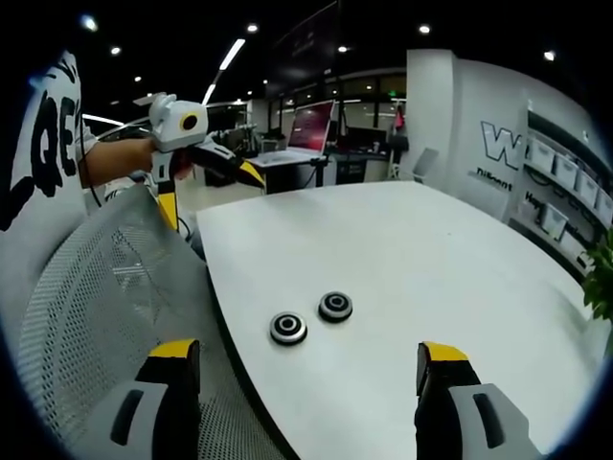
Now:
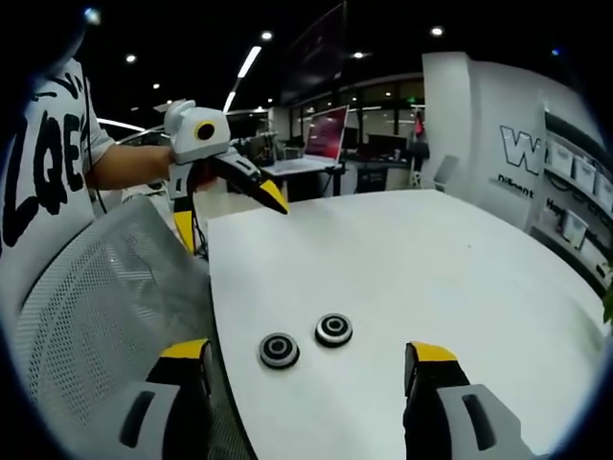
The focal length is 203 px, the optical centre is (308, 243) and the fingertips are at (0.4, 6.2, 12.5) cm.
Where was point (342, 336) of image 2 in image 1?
[344, 312]
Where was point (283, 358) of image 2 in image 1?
[294, 335]
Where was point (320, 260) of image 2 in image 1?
[312, 245]
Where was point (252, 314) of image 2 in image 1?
[255, 297]
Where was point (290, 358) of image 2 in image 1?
[300, 334]
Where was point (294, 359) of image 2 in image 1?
[303, 335]
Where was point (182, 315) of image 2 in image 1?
[177, 306]
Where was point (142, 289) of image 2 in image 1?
[139, 280]
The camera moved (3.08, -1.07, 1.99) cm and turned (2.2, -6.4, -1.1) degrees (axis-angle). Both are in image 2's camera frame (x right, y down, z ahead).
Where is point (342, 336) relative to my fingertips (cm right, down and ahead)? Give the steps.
Same point in image 1: (344, 312)
Lens distortion: small
Corrected for the turn = (344, 312) rotated by (-2.2, 6.4, 1.1) degrees = (367, 324)
Shift in x = 367 − 342 = 25 px
Pixels from centre = 367 − 308 = 59 px
Depth = (focal length × move right − pixels from centre × move ahead) / shift = (203 × 3.08 − 59 × 1.99) / 25 = (625.24 − 117.41) / 25 = 507.83 / 25 = 20.3 cm
Right of the camera ≈ 3.6 cm
Down from the camera ≈ 10.2 cm
From the fingertips = (right, down, depth) − fingertips = (3.6, 10.2, 20.3) − (0.4, 6.2, 12.5) = (3.2, 4.0, 7.8) cm
Is that point where the fingertips would close? no
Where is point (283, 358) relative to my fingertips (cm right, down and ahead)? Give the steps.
Same point in image 1: (294, 335)
Lens distortion: significant, but it mostly cancels in the depth
Corrected for the turn = (294, 335) rotated by (-2.2, 6.4, 1.1) degrees = (315, 344)
Shift in x = 315 − 283 = 32 px
Pixels from centre = 315 − 308 = 7 px
Depth = (focal length × move right − pixels from centre × move ahead) / shift = (203 × 3.08 − 7 × 1.99) / 32 = (625.24 − 13.93) / 32 = 611.31 / 32 = 19.1 cm
Right of the camera ≈ -2.7 cm
Down from the camera ≈ 12.3 cm
From the fingertips = (right, down, depth) − fingertips = (-2.7, 12.3, 19.1) − (0.4, 6.2, 12.5) = (-3.1, 6.1, 6.6) cm
Is that point where the fingertips would close? no
